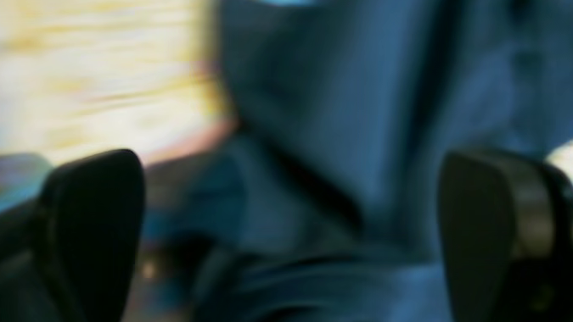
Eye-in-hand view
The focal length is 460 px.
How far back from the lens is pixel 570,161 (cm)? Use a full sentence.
The distance from the camera to pixel 570,161 is 39.6 centimetres.
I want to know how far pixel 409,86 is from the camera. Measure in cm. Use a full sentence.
The distance from the camera to pixel 409,86 is 25.1 centimetres.
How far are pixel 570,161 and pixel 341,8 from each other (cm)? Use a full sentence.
The actual distance between pixel 570,161 and pixel 341,8 is close to 28.6 centimetres.
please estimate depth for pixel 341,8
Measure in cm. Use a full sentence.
From where the picture was taken, pixel 341,8 is about 23.3 centimetres away.
